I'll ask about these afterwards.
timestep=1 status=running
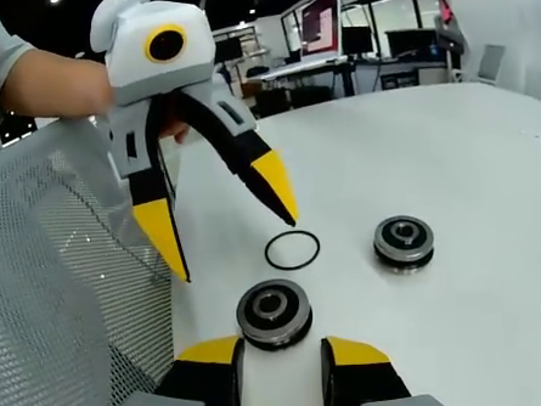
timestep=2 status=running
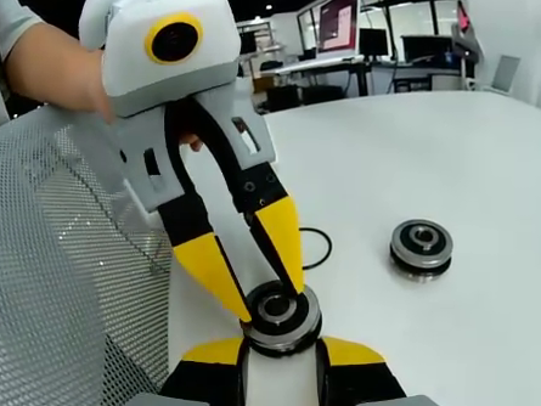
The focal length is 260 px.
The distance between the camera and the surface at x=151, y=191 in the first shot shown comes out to 5.4 inches.
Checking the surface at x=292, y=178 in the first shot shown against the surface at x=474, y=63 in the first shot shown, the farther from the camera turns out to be the surface at x=474, y=63 in the first shot shown.
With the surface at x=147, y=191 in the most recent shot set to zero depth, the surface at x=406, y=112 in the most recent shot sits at 13.4 inches.
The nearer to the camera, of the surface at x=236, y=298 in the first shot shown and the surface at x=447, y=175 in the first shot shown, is the surface at x=236, y=298 in the first shot shown.
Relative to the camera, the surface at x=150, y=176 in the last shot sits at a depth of 4.7 inches.
